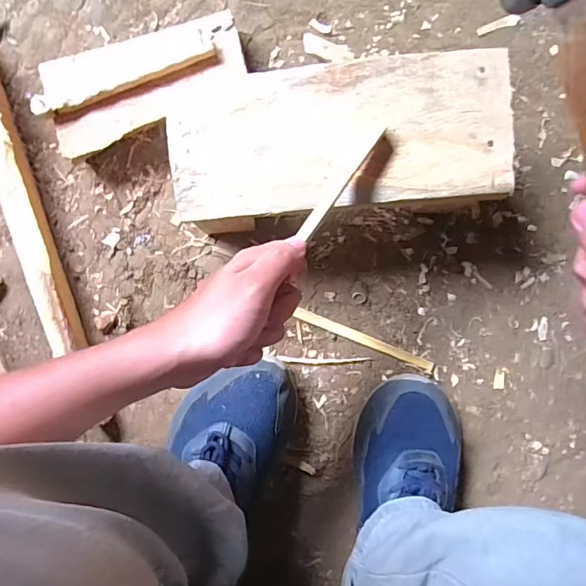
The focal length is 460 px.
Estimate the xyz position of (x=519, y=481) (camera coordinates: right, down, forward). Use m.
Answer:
(0.253, 0.211, 0.518)

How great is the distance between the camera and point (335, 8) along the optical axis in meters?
0.494

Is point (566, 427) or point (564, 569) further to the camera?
point (566, 427)

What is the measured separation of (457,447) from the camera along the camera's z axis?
477 mm

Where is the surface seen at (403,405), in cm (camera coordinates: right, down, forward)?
(11.0, 11.1, 45.8)

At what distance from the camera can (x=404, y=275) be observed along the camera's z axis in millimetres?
505

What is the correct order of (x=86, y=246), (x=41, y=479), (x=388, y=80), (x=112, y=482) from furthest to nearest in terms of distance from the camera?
(x=86, y=246) → (x=388, y=80) → (x=112, y=482) → (x=41, y=479)

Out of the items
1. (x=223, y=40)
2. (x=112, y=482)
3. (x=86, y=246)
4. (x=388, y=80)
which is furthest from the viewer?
(x=86, y=246)

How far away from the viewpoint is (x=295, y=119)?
14.41 inches

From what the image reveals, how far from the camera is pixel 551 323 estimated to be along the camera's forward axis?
511 mm

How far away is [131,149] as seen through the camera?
0.492 meters

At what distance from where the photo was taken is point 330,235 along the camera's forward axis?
0.496 meters

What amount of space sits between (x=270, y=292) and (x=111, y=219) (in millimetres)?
285

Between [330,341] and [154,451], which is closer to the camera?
[154,451]

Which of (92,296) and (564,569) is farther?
(92,296)

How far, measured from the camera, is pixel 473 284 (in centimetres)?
50.6

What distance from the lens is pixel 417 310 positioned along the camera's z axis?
50.8cm

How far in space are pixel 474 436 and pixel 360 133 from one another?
0.358m

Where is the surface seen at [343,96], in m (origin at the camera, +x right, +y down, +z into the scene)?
(0.041, -0.157, 0.369)

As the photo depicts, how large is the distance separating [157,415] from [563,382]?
450 millimetres

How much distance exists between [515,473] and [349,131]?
417 mm

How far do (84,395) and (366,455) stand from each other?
0.306 metres

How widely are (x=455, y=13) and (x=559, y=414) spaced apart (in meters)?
0.454
